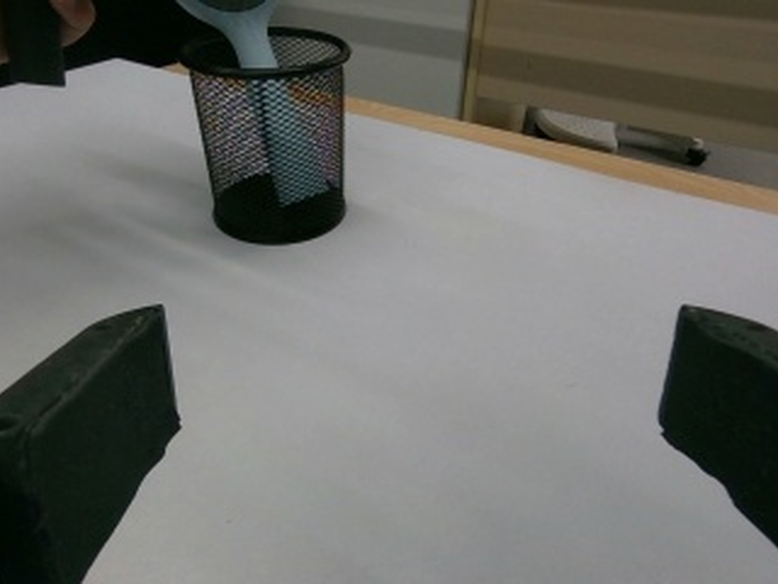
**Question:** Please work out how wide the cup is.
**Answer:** 0.076 meters

